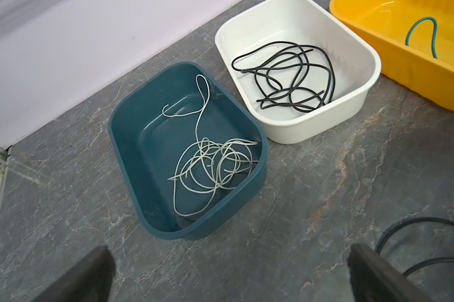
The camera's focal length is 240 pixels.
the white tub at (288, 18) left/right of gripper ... right
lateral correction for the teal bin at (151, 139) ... left
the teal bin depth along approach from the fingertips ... 0.289 metres
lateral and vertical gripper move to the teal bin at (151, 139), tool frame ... left 0.120 metres and down 0.112 metres
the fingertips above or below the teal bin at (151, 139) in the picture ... below
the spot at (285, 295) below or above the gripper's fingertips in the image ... below
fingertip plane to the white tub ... 0.398 metres
